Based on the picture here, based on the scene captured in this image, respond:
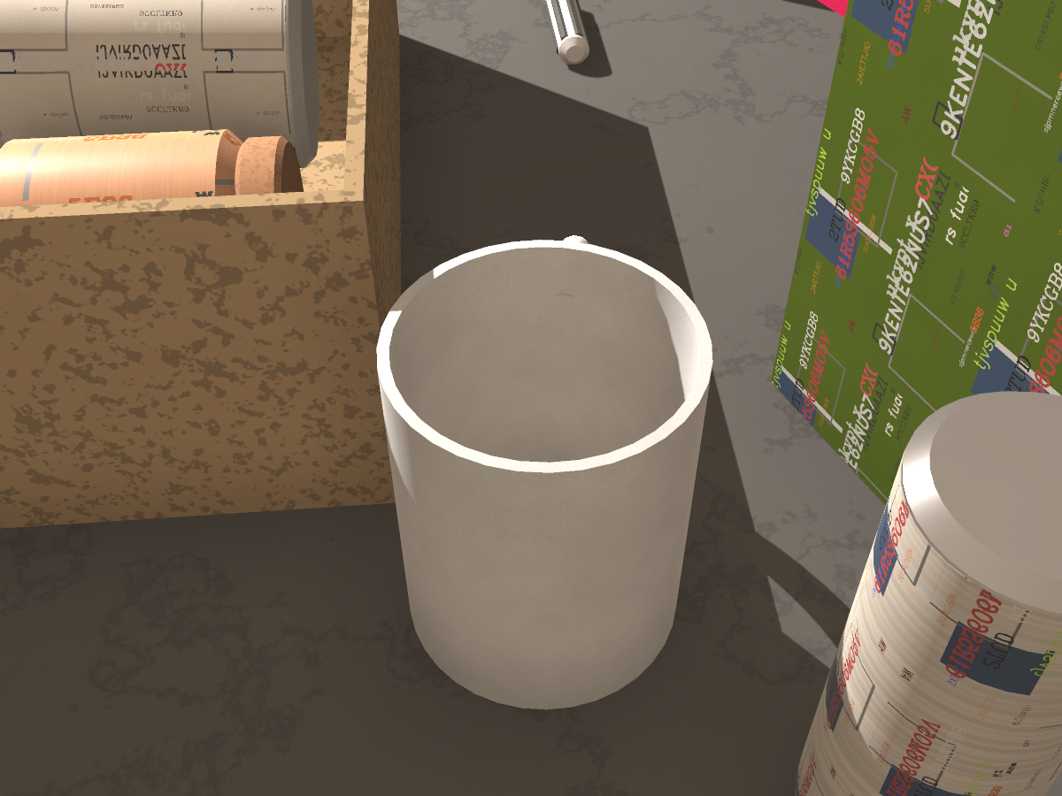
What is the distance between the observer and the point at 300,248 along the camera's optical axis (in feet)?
1.002

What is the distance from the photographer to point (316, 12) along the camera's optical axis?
22.56 inches

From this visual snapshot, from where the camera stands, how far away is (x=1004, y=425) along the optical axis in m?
0.223

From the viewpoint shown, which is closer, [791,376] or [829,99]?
[829,99]

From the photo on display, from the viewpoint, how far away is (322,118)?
53.2 cm

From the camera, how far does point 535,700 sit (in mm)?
328

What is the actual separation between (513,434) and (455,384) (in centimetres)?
3.5

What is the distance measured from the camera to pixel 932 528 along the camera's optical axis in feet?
0.690

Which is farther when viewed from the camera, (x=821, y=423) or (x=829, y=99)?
(x=821, y=423)

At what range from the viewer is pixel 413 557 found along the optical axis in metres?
0.312

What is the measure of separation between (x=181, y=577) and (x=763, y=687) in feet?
0.581

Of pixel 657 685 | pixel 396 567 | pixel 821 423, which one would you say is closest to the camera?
pixel 657 685

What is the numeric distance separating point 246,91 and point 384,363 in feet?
0.566

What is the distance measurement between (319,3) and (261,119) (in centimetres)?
18.1

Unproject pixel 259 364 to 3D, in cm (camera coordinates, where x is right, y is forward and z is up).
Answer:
(-7.7, 33.4, 0.9)

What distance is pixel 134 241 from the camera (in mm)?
300

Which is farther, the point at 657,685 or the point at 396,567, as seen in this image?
the point at 396,567

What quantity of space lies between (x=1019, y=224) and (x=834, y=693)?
12.1 centimetres

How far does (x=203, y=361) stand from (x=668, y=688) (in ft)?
0.525

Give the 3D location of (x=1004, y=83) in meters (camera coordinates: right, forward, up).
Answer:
(0.110, 0.276, 0.073)

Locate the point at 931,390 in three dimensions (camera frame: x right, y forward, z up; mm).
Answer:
(115, 339, 2)

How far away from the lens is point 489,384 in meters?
0.343

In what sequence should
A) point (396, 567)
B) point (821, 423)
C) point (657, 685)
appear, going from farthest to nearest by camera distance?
1. point (821, 423)
2. point (396, 567)
3. point (657, 685)
